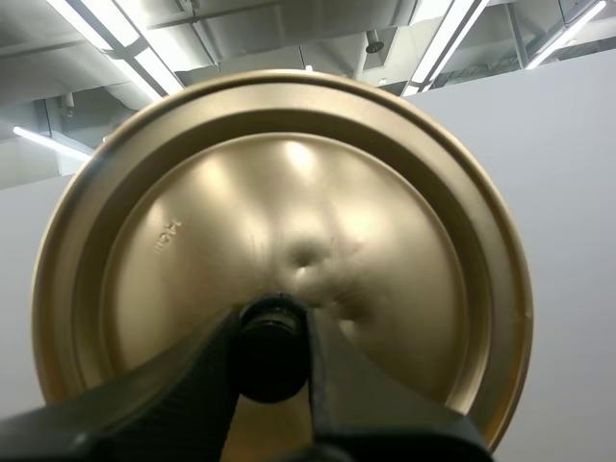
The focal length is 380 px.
The real-world distance between the round golden lid at 290,192 and the spot at 105,65 is approximately 2.6 metres.
The nearer to the camera, of the spot at 105,65 and the round golden lid at 290,192, is the round golden lid at 290,192.
